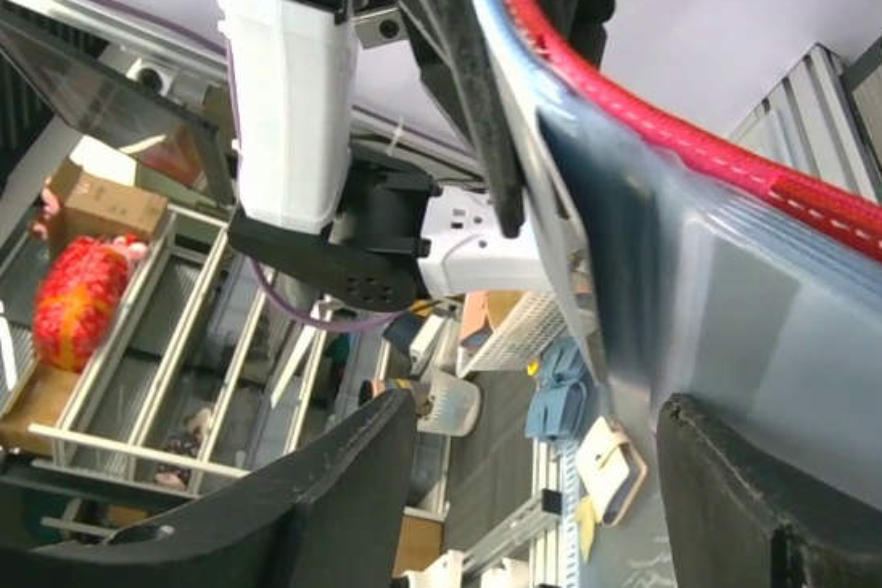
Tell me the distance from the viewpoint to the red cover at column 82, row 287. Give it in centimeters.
roughly 356.3 centimeters
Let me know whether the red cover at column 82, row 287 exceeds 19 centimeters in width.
yes
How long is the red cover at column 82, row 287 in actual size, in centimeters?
roughly 68.8 centimeters
